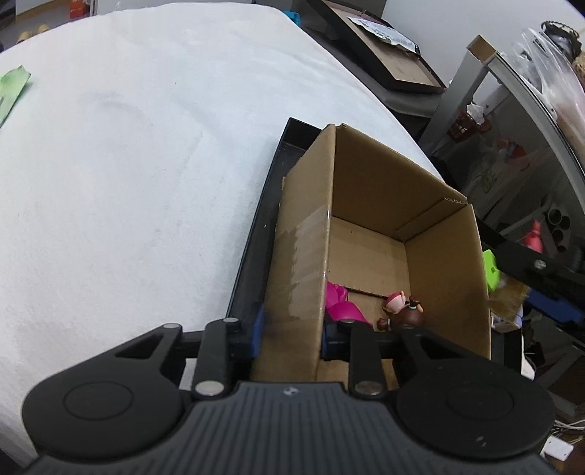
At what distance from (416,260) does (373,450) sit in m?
0.229

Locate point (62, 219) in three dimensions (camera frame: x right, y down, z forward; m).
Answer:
(-0.174, -0.019, 0.154)

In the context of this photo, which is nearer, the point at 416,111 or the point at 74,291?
the point at 74,291

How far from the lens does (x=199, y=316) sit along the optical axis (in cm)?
17.0

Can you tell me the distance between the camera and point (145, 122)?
21.6cm

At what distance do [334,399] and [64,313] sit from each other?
7.08 inches

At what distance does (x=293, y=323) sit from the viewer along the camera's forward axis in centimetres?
12.1

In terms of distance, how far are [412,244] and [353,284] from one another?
0.278 ft

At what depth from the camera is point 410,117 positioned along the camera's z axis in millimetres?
527

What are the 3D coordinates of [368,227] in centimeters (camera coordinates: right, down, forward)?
(7.4, -1.5, 24.7)

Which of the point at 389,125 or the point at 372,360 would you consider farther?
the point at 389,125

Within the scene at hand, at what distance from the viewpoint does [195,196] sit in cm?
20.4

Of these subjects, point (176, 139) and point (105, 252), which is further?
point (176, 139)

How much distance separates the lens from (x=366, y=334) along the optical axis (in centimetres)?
9.1

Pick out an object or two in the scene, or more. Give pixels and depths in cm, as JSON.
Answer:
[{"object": "box", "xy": [366, 263], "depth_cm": 23.1}]

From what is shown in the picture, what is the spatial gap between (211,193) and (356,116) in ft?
0.801

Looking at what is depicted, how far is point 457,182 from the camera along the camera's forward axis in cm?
73.1

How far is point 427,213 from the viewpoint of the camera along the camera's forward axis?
0.712ft
